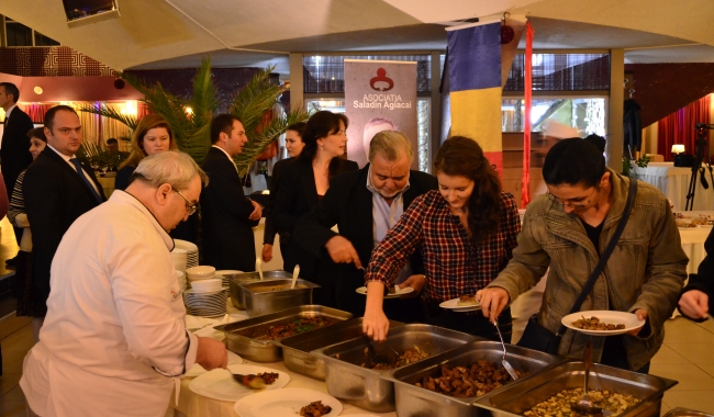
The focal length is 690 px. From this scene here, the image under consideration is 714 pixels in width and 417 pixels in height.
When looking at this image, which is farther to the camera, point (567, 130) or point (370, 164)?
point (567, 130)

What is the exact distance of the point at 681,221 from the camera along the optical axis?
18.9ft

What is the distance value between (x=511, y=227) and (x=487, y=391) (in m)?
0.81

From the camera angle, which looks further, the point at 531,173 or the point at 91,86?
the point at 91,86

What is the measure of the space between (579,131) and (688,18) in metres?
1.97

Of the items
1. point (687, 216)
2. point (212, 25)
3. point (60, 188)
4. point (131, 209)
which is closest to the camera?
point (131, 209)

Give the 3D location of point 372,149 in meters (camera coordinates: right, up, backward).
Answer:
(0.06, 0.22, -2.59)

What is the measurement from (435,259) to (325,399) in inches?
28.2

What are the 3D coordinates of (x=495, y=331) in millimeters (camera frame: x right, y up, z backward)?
(481, -428, -2402)

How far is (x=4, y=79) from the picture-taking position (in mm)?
11664

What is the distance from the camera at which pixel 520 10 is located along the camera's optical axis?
6.25 meters

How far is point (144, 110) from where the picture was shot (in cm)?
1230

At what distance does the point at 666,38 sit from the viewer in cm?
800

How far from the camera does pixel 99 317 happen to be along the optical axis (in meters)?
1.78

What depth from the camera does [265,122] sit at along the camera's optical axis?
27.7 ft

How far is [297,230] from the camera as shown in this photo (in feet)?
9.12

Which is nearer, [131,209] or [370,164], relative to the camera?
[131,209]

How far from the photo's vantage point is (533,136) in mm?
7816

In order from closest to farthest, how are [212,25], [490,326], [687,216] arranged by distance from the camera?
[490,326] < [687,216] < [212,25]

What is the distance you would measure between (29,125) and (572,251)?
6.07 meters

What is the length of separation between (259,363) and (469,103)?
463cm

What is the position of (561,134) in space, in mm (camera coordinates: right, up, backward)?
(2297, 831, -7777)

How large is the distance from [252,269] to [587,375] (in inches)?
105
